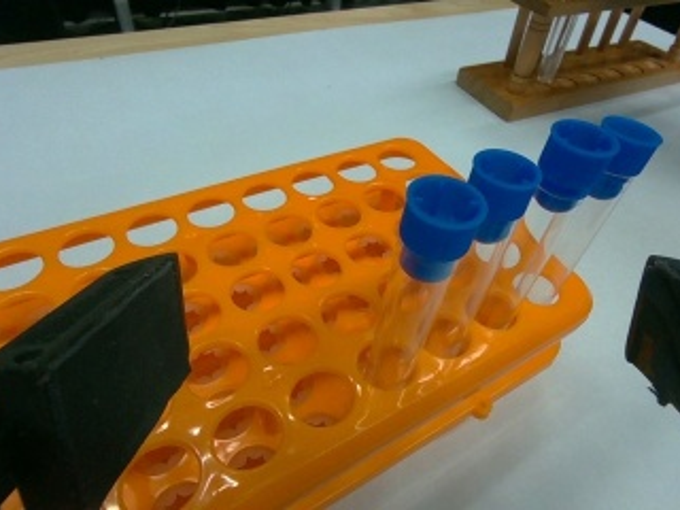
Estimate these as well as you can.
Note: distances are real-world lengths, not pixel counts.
pixel (319, 111) to pixel (166, 436) dist:
27.1 cm.
pixel (166, 436) vs pixel (394, 219) nearer:
Pixel (166, 436).
distance from camera to pixel (485, 326):
15.6 cm.
range to pixel (474, 62):
42.7 cm.
pixel (319, 111) depth from viewpoint:
34.2 cm.
pixel (615, 419) depth value:
18.4 cm.
pixel (394, 219) ↔ pixel (615, 419) distance:
12.3 cm.
depth to pixel (615, 349):
20.8 cm.
